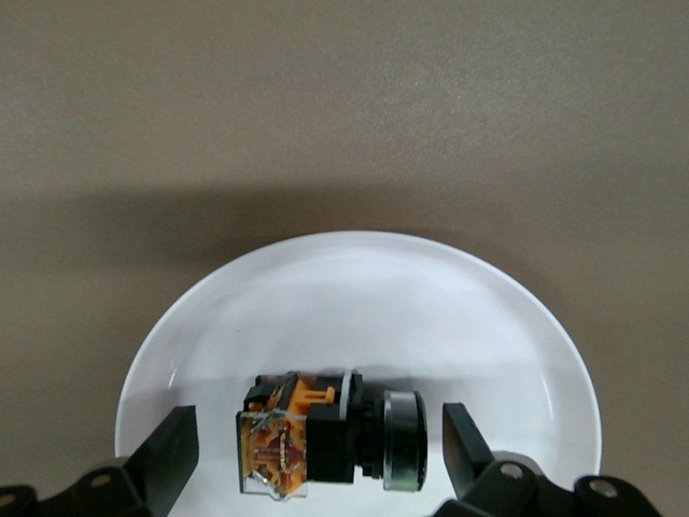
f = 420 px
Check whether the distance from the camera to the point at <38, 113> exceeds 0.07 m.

yes

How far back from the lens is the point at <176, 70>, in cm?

14.6 cm

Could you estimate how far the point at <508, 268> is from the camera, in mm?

164 mm

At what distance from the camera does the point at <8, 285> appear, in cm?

16.4 cm

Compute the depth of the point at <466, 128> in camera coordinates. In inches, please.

5.9 in

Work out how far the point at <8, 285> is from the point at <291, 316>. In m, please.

0.114 m

